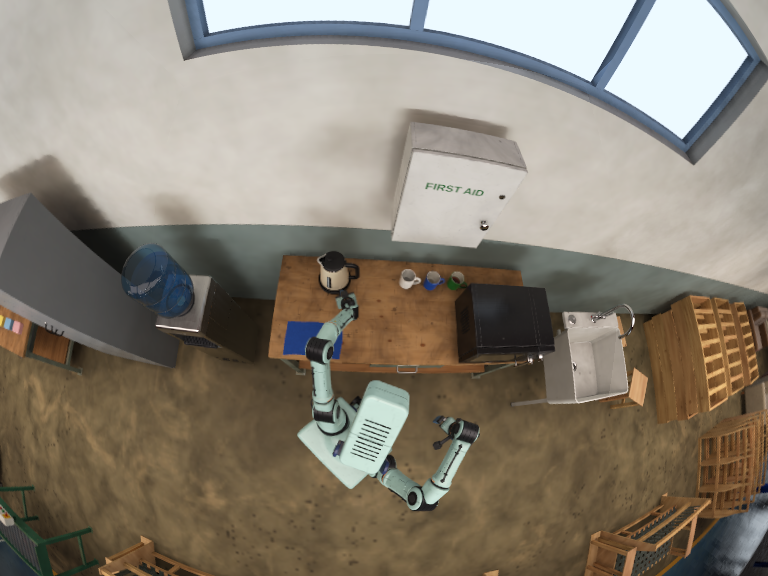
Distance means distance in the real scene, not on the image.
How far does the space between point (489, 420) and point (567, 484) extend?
1128mm

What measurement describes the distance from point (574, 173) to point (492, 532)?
2.641 m

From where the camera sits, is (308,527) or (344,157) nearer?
(344,157)

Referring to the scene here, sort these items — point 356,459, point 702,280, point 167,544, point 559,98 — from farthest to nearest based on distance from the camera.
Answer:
point 702,280
point 167,544
point 559,98
point 356,459

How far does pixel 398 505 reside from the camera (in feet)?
6.072

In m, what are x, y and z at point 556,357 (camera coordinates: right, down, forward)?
(1.156, 0.466, 1.729)

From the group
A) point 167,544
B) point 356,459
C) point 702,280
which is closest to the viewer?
point 356,459

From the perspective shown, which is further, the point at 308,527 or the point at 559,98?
the point at 308,527

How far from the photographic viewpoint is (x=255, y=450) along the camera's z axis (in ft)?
6.239

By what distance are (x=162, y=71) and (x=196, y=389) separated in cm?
225.4

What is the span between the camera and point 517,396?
228.6 centimetres

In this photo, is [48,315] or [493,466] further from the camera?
[493,466]

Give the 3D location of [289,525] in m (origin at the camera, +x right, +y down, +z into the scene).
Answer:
(-0.722, 1.815, 1.686)

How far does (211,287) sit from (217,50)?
1.167 m

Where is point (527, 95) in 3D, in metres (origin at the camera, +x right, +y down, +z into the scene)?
(0.456, -0.612, 0.732)

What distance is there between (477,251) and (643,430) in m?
3.097

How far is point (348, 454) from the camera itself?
1.974 feet

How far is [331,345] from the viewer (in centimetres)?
107.2

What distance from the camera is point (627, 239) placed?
140.8 centimetres

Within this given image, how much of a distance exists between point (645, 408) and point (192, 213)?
14.858 ft

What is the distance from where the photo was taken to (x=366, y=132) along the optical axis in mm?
926

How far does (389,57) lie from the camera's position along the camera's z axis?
2.173ft

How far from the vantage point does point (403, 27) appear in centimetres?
63.9
